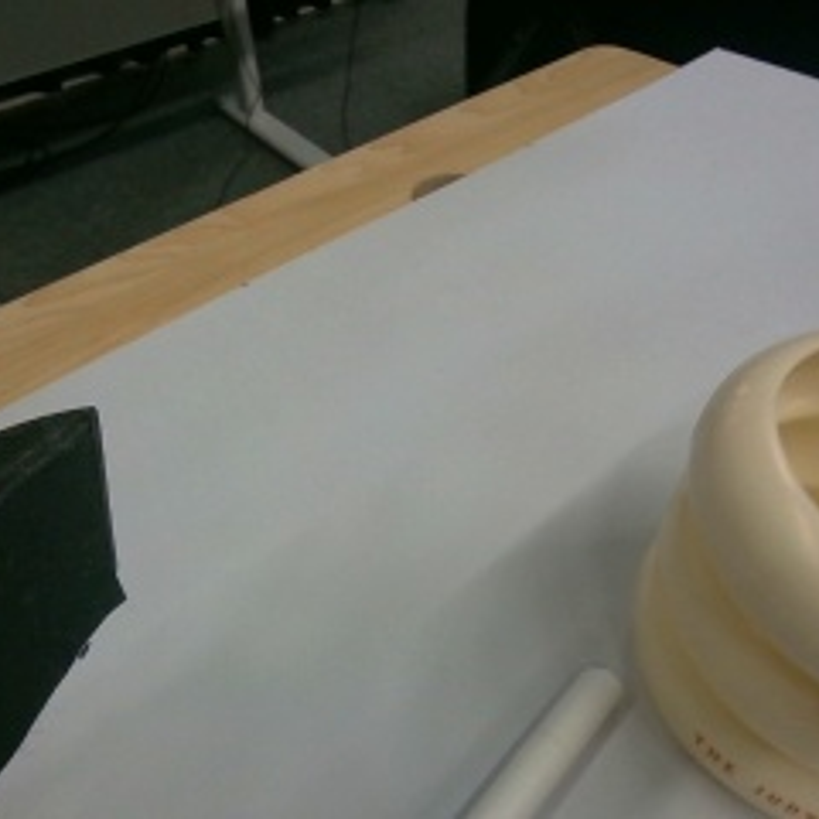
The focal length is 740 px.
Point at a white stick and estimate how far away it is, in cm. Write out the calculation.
Pixel: (547, 752)
Opposite edges: (526, 735), (570, 772)
Span in pixels = √((570 - 526)² + (772 - 735)²) = 57 px
True span ≈ 1.5 cm
Depth = focal length × true span / span in pixels = 740 × 1.5 / 57 = 19.5 cm
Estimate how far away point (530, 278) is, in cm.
35.5
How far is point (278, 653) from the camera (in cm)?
23.1
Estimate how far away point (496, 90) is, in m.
0.54
